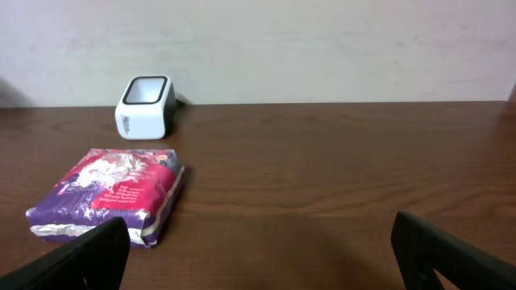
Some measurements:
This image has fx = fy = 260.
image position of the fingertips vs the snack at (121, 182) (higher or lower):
lower
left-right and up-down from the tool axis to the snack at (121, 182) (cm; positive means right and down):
[-15, 8]
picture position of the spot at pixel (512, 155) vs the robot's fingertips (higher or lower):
higher
